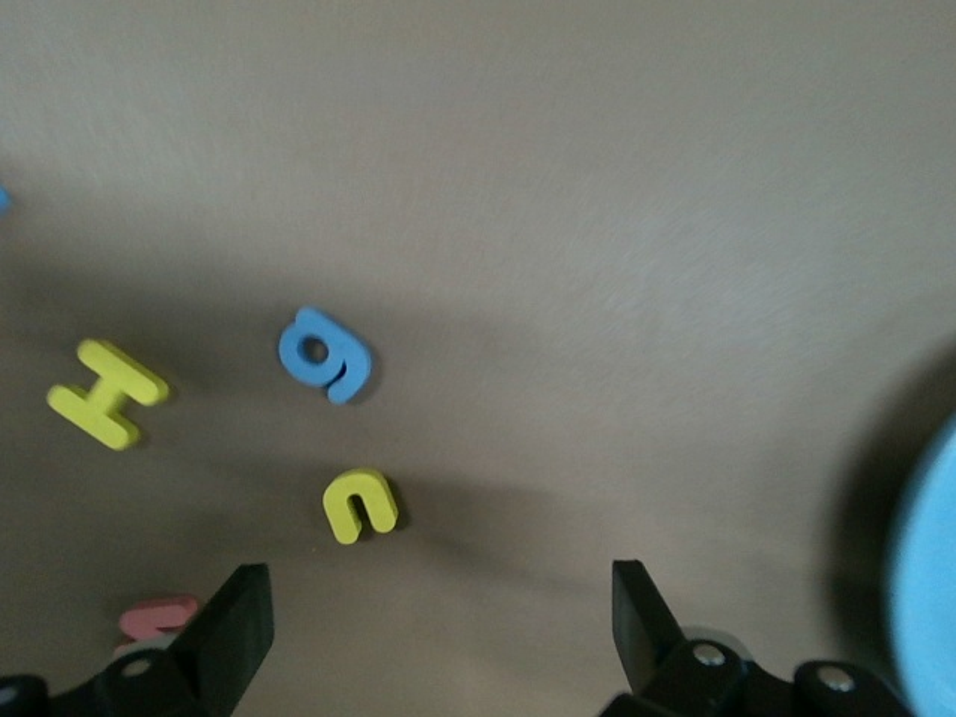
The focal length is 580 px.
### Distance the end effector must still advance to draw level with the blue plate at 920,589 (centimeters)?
~3.3 cm

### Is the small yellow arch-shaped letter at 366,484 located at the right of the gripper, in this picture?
No

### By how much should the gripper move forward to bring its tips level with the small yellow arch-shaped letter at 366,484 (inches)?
~1.8 in

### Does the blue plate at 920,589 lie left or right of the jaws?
Right

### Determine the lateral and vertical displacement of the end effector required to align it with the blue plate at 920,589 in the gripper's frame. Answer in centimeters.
16.6 cm right, then 2.5 cm down

